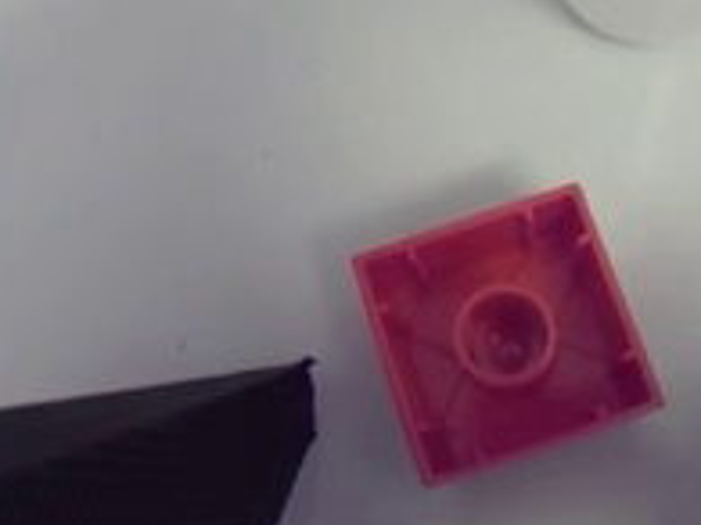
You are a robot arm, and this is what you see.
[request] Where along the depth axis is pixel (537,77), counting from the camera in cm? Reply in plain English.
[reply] Along the camera's viewing axis, pixel (537,77) is 13.1 cm out.
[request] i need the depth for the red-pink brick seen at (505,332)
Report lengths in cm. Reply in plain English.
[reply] The depth of the red-pink brick seen at (505,332) is 10.7 cm.
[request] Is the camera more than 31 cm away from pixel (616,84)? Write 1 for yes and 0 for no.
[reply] 0
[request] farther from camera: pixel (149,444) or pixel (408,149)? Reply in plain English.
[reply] Depth comparison of pixel (149,444) and pixel (408,149): the farther is pixel (408,149).
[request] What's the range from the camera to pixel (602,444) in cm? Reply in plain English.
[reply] The distance from the camera to pixel (602,444) is 11.5 cm.
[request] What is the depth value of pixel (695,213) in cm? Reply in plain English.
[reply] In this image, the depth of pixel (695,213) is roughly 12.0 cm.
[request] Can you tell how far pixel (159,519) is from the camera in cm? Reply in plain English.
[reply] Pixel (159,519) is at a depth of 7.6 cm.
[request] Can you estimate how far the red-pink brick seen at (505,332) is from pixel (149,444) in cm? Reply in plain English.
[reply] The actual distance between pixel (149,444) and the red-pink brick seen at (505,332) is close to 5.2 cm.
